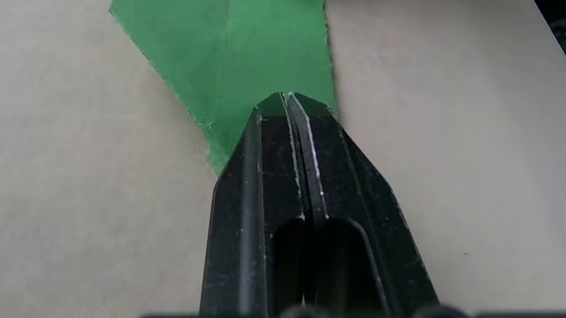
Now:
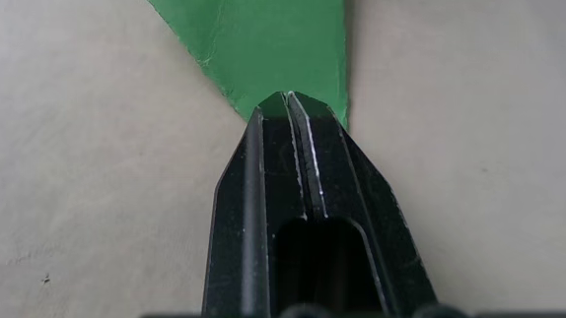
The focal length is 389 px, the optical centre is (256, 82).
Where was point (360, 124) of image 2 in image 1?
hidden
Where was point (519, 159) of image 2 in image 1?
[508, 249]
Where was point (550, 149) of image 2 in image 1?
[532, 235]
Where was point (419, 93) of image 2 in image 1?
[417, 177]
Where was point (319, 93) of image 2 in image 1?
hidden
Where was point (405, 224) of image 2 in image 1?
on the gripper
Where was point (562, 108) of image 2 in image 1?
[537, 190]
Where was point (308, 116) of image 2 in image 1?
on the gripper
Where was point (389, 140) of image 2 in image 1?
hidden
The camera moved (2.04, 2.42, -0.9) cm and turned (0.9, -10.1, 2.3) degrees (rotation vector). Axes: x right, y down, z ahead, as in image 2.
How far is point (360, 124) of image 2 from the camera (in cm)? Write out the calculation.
Same point in image 1: hidden, so can't triangulate
Depth ≈ 10.3 cm
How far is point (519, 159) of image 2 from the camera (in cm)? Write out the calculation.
Same point in image 1: (508, 249)
Lens distortion: small
With the camera's turn undone = (508, 249) rotated by (-0.9, 10.1, -2.3) degrees = (630, 269)
Shift in x = 630 - 519 = 111 px
Pixels from centre = 630 - 256 = 374 px
Depth = (focal length · move right - pixels from centre · move ahead) / shift = (389 · 2.04 - 374 · (-0.9)) / 111 = (793.56 - (-336.6)) / 111 = 1130.16 / 111 = 10.2 cm
